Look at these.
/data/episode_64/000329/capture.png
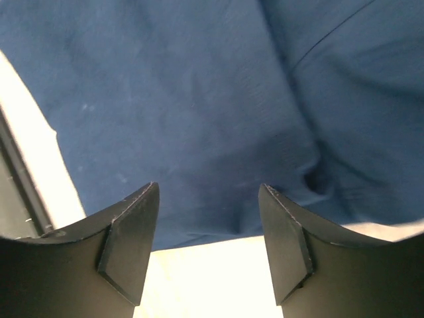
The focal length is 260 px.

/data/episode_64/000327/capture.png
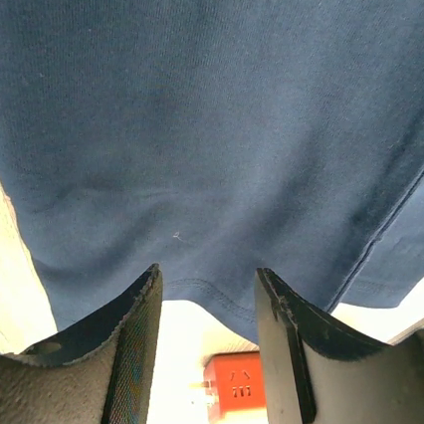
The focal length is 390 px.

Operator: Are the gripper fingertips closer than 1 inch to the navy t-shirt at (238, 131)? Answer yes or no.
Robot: no
